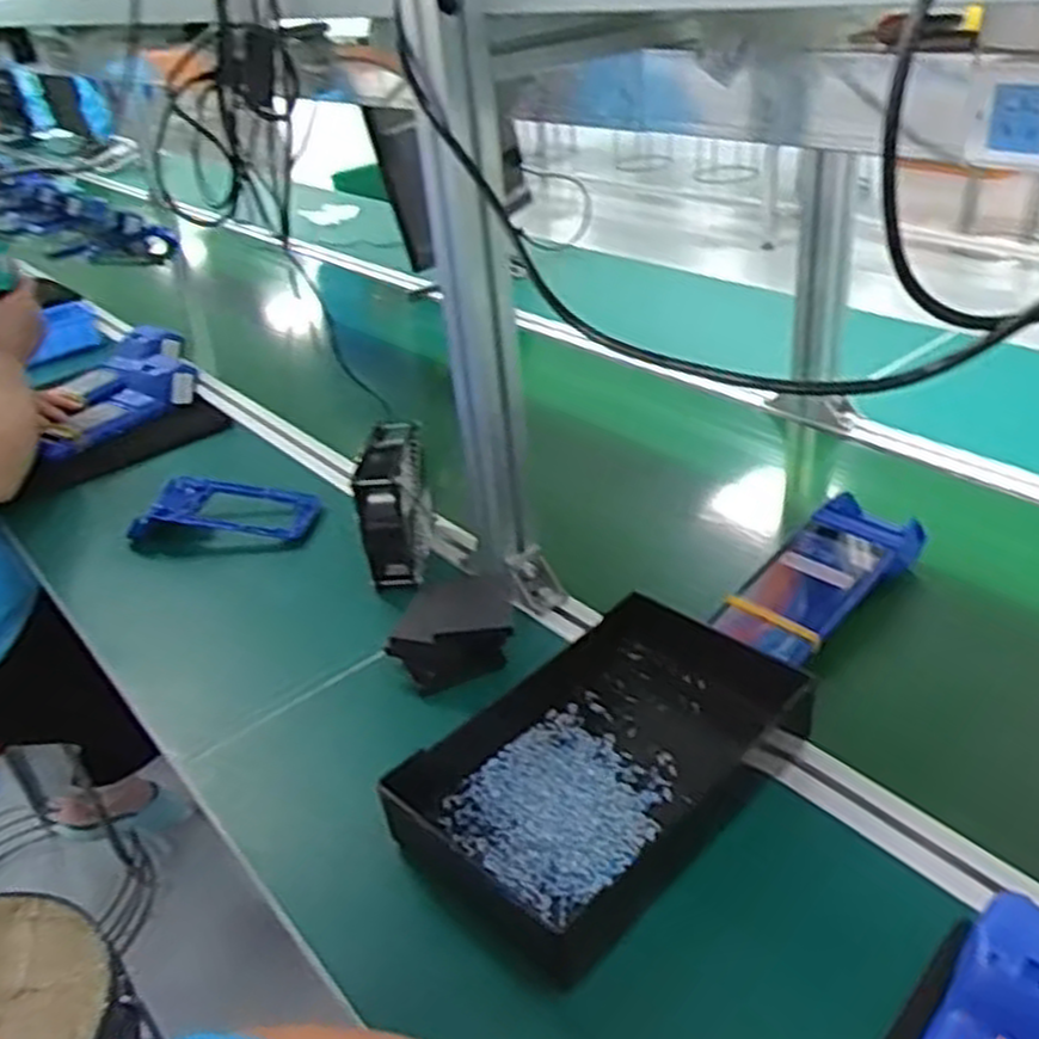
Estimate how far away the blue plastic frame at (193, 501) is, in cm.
96.6
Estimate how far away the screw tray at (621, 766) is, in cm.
62.8
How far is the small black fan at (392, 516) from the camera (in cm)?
86.5
